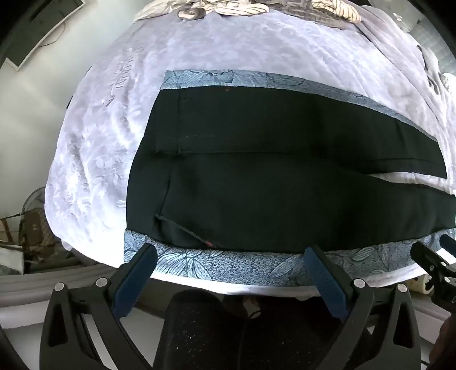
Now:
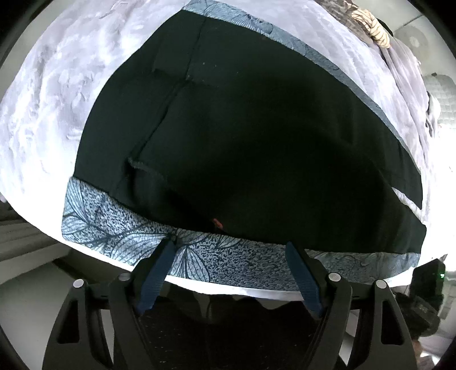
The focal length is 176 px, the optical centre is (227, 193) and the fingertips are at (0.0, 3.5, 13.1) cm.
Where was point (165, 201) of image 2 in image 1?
[179, 235]
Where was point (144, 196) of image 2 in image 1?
[168, 233]
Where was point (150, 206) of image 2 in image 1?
[172, 239]
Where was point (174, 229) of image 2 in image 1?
[184, 249]
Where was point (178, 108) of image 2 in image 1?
[176, 177]
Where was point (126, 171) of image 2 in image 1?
[155, 221]
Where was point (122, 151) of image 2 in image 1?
[151, 210]
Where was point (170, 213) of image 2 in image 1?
[182, 241]
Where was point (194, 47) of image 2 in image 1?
[178, 123]
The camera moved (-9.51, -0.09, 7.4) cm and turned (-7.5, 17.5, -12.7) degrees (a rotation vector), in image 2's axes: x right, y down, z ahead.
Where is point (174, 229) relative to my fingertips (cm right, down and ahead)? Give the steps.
Match in image 1: (184, 249)
Lens distortion: too large to triangulate
Depth by eye: about 12.8 cm
Right of the camera: about -4.1 cm
Down from the camera: about 2.8 cm
Offset = (right, down, depth) - fingertips = (-4.1, 2.8, 12.8) - (0.0, 3.5, 13.1) = (-4.1, -0.7, -0.3) cm
Between the fingers? maybe
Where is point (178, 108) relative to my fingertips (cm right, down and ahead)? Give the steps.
Match in image 1: (176, 177)
Lens distortion: significant, but it mostly cancels in the depth
With the camera's turn undone = (176, 177) rotated by (7.5, -17.5, 12.7) degrees = (117, 129)
Parallax in x = 117 - 178 = -61 px
Pixels from centre = 117 - 227 = -110 px
Depth = (focal length * move right - pixels from centre * move ahead) / parallax = (176 * (-9.51) - (-110) * 7.4) / (-61) = (-1673.76 - (-814)) / (-61) = -859.76 / (-61) = 14.1 cm
Right of the camera: about -4.4 cm
Down from the camera: about -7.7 cm
Offset = (right, down, depth) - fingertips = (-4.4, -7.7, 14.1) - (0.0, 3.5, 13.1) = (-4.4, -11.2, 1.0) cm
Between the fingers? no
